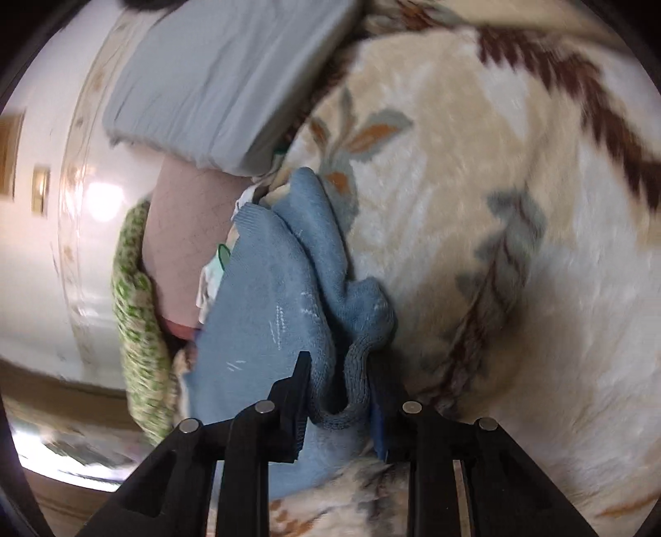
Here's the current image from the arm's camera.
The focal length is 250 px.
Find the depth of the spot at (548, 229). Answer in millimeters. approximately 77 millimeters
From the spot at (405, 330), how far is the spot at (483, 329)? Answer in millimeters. approximately 43 millimeters
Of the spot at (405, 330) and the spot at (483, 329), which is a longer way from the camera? the spot at (405, 330)
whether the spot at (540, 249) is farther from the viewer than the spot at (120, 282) no
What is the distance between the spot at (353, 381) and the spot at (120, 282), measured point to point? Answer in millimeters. approximately 538 millimeters
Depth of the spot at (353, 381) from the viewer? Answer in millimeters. approximately 99 millimeters
